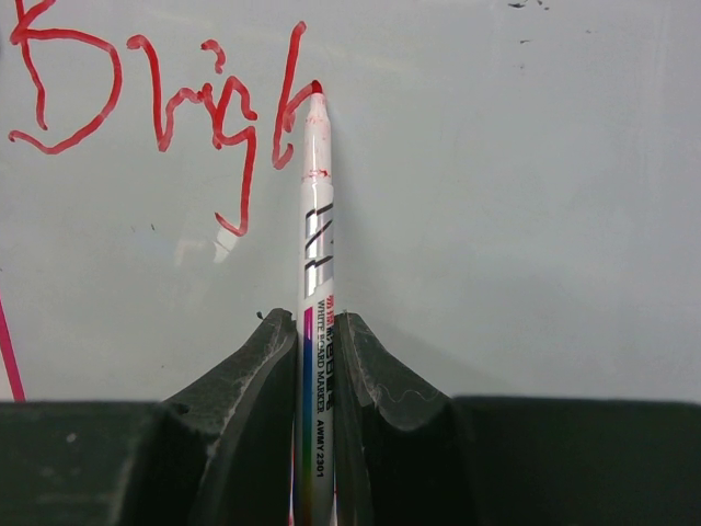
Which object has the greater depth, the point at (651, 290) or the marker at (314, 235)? the point at (651, 290)
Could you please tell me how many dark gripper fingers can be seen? Two gripper fingers
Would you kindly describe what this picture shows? A dark gripper holds a whiteboard marker upright with its tip at the end of some red handwriting on a pale whiteboard.
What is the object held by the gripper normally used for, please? It is normally used for writing or drawing on a whiteboard.
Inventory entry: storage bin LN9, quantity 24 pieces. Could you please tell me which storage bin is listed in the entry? Bin LN9
